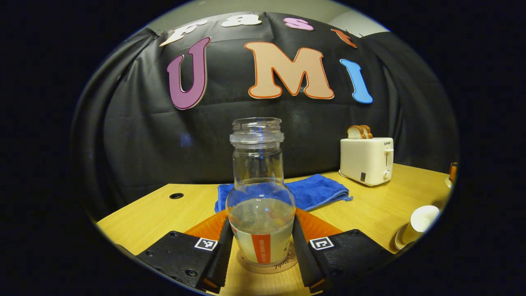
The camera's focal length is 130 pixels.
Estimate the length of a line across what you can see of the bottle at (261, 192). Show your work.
Physical size: about 4.9 cm
Edges: (229, 192), (291, 192)
Size in pixels = 291 - 229 = 62 px
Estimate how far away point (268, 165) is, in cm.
8.9
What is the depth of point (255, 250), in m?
0.083
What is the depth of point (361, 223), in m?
0.152
